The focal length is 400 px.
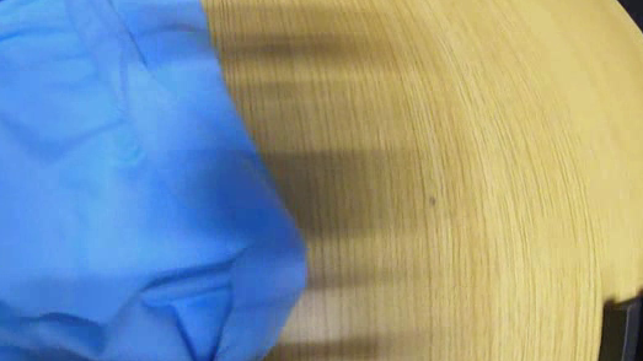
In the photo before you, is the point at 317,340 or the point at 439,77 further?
the point at 439,77

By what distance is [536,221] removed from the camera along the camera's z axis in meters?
0.174

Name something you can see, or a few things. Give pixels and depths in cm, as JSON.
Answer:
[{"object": "blue shirt", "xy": [62, 193], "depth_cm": 14.0}, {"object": "wooden bench", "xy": [492, 146], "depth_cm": 18.2}]

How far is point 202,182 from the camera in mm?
146

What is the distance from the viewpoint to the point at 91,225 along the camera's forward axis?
0.451 ft

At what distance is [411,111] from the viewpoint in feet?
0.591

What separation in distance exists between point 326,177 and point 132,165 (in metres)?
0.081

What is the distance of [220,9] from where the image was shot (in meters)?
0.188

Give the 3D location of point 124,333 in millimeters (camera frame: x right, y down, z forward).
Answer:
(-72, 66, 125)

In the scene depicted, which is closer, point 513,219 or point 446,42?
point 513,219

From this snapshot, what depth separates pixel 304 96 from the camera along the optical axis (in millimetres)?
174

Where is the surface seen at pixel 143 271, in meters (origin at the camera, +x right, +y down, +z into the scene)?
(-0.067, 0.040, 0.135)

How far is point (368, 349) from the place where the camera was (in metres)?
0.145

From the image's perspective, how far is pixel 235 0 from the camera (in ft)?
0.626

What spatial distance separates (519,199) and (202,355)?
0.163 meters

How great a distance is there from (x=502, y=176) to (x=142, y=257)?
167 mm

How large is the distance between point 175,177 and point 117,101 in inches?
2.06
